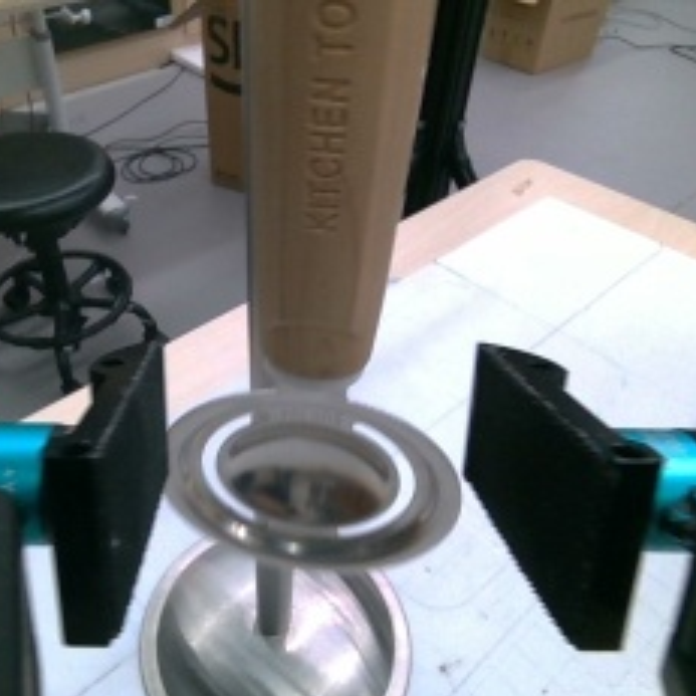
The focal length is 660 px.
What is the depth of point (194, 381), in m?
0.511
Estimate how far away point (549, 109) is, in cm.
238.1
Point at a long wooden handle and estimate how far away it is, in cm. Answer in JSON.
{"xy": [332, 52], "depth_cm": 13.9}
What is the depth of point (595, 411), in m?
0.485
